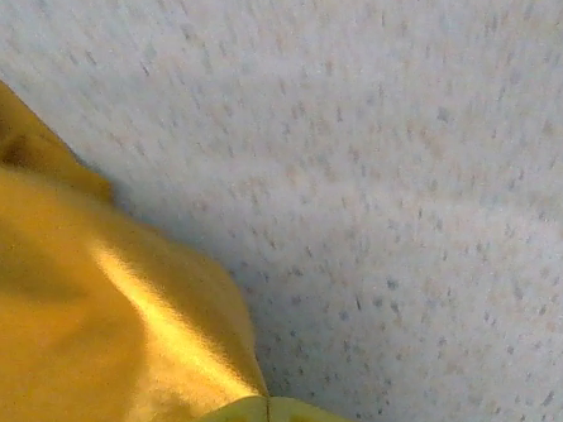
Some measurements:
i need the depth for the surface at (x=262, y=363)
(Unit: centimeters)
Looks like 19.7 centimeters.

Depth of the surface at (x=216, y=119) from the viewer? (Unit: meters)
I'd say 0.207 meters.

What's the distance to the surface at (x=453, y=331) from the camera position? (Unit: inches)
7.6 inches from the camera.

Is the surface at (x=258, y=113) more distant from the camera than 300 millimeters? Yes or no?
No.

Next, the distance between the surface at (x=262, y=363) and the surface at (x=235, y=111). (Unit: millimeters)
The distance is about 103 millimeters.

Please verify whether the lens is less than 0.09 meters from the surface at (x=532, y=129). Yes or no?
No.

